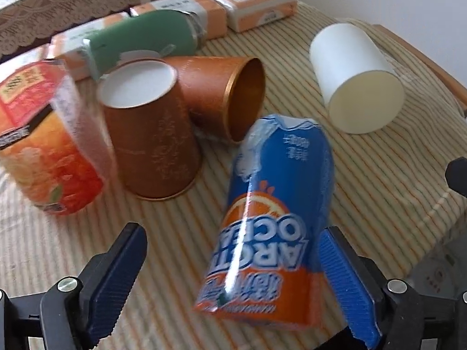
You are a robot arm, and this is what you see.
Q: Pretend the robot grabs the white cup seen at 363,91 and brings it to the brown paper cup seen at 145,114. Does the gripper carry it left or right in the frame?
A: left
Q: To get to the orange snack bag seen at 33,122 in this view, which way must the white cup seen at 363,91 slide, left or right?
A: left
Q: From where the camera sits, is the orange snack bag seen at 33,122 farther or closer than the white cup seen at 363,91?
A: closer
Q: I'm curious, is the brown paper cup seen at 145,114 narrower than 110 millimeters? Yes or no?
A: yes
